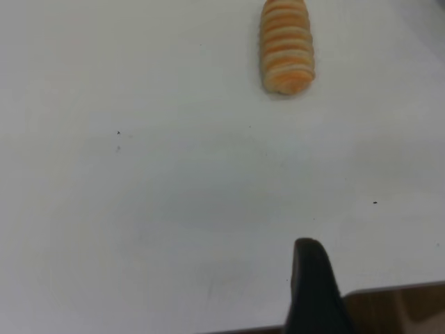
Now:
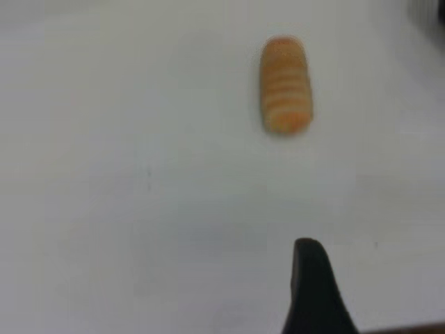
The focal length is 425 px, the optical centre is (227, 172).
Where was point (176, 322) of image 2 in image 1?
[174, 284]
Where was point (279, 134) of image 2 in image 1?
[279, 95]
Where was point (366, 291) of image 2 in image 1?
[364, 254]
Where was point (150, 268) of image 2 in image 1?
[147, 231]
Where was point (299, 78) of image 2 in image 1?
[301, 36]
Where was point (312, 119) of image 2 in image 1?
[313, 79]
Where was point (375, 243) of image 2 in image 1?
[375, 207]
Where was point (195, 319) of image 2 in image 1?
[193, 281]
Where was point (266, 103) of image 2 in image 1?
[266, 62]
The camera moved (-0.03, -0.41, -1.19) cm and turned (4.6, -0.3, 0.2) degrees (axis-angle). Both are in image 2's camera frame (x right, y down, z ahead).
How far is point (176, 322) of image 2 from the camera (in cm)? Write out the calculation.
Same point in image 1: (174, 284)
Lens distortion: small
Without the rotation = (174, 284) rotated by (-4.6, 0.3, -0.2) degrees = (175, 321)
Shift in x = 175 − 176 = -1 px, too small to triangulate
Depth by eye ≈ 42.7 cm
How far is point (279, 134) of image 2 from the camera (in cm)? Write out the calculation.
Same point in image 1: (279, 95)
Lens distortion: small
Without the rotation = (279, 95) rotated by (-4.6, 0.3, -0.2) degrees = (280, 130)
Shift in y = 130 − 134 = -4 px, too small to triangulate
Depth by eye ≈ 54.2 cm
